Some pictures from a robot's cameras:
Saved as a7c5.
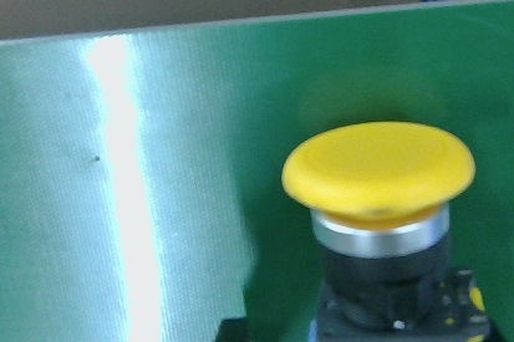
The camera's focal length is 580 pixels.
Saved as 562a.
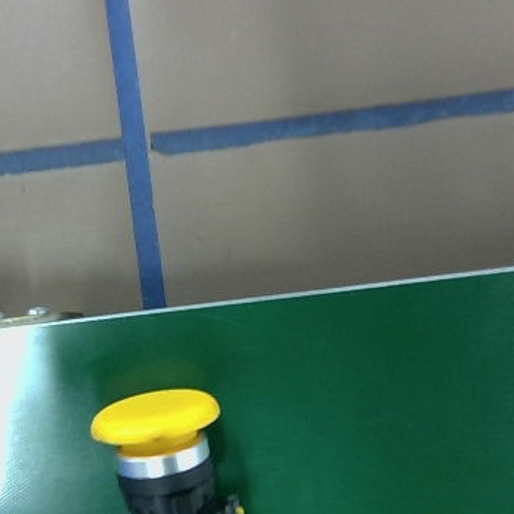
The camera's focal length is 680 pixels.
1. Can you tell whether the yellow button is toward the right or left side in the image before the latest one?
Right
